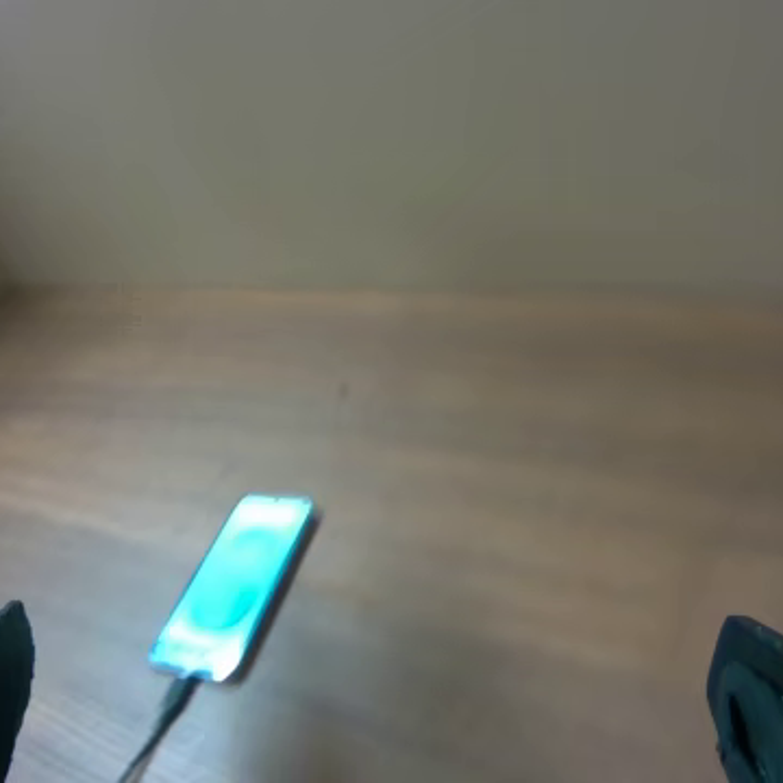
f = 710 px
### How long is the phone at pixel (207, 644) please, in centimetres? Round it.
End to end, the phone at pixel (207, 644) spans about 15 centimetres.

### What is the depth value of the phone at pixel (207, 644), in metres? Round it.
The range from the camera to the phone at pixel (207, 644) is 0.47 metres.

